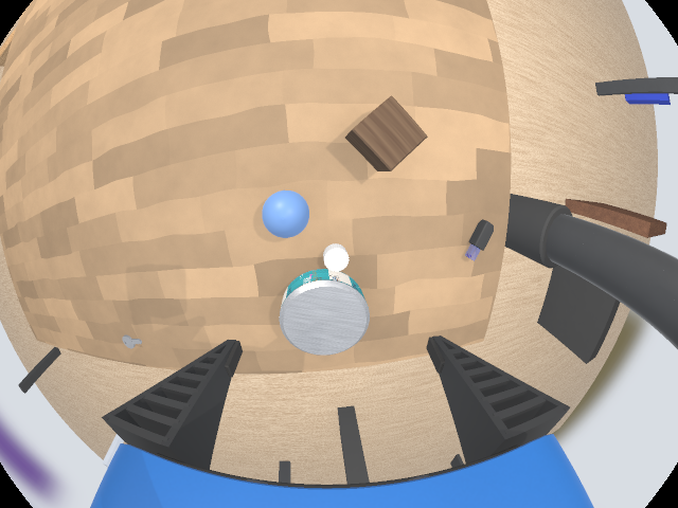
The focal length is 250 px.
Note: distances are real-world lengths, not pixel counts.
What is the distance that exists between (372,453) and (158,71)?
2.433 m

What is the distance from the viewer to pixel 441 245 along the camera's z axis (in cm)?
24.6

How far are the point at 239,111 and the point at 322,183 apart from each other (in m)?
0.103

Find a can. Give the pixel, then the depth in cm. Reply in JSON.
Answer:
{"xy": [323, 312], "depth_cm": 21.6}

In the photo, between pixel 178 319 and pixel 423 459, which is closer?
pixel 178 319

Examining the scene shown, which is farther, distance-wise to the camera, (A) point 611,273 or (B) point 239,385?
(B) point 239,385

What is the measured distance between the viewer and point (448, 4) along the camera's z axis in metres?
0.156

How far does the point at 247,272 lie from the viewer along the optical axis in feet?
0.767

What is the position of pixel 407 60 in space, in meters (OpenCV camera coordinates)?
(0.066, -0.187, 0.182)

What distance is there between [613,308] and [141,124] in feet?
6.002

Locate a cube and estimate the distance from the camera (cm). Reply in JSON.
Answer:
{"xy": [387, 135], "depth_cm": 16.6}

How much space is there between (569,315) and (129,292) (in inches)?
75.18

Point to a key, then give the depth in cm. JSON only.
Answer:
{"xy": [130, 341], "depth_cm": 24.3}

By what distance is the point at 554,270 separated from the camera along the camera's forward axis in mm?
1181

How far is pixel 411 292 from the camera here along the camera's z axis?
26.0 cm

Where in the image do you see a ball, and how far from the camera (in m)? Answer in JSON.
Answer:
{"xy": [285, 214], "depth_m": 0.181}

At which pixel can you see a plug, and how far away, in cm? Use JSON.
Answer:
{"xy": [479, 238], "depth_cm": 23.3}

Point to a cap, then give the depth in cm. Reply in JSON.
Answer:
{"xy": [336, 257], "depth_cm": 22.3}

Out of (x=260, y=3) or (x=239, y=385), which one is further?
(x=239, y=385)

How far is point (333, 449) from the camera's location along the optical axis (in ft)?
5.011

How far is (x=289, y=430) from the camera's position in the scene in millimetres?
1388

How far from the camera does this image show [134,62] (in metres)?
0.143

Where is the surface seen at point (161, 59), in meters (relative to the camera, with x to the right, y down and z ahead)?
(-0.182, -0.200, 0.151)
